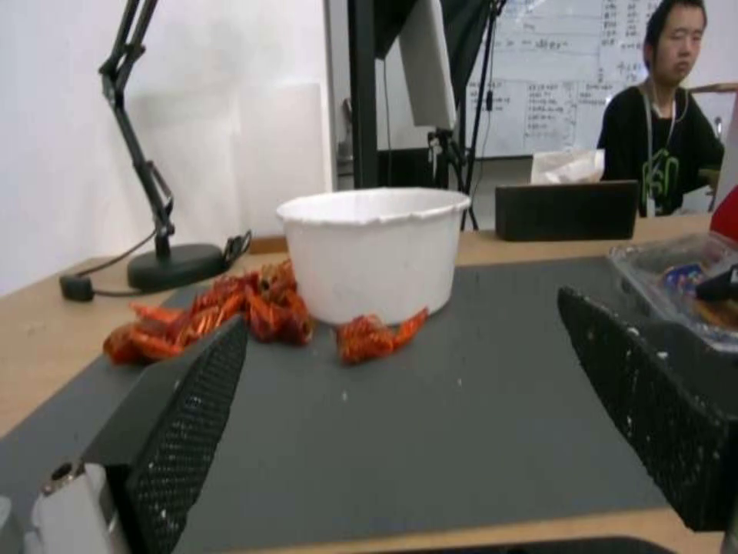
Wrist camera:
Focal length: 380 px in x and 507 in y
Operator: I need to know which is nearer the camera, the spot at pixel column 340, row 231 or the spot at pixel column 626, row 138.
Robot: The nearer to the camera, of the spot at pixel column 340, row 231 and the spot at pixel column 626, row 138, is the spot at pixel column 340, row 231.
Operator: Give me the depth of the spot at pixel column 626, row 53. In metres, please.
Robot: The spot at pixel column 626, row 53 sits 2.46 m from the camera.
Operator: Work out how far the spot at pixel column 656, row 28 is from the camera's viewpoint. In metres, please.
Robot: From the lens, the spot at pixel column 656, row 28 is about 1.56 m away.
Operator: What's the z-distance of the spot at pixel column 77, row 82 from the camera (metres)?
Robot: The estimated depth of the spot at pixel column 77, row 82 from the camera is 0.68 m.
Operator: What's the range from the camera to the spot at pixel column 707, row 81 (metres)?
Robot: The scene depth at the spot at pixel column 707, row 81 is 2.37 m.
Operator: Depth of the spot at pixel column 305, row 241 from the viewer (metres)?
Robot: Measured from the camera, the spot at pixel column 305, row 241 is 0.38 m away.
